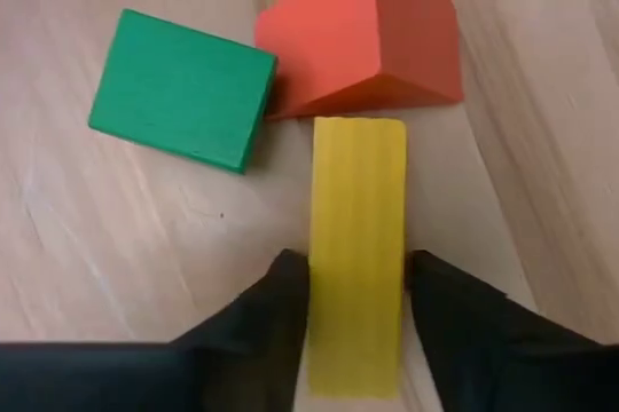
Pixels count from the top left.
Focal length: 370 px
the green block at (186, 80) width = 0.04 m.
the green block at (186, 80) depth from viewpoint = 0.08 m.
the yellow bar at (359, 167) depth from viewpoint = 0.09 m.
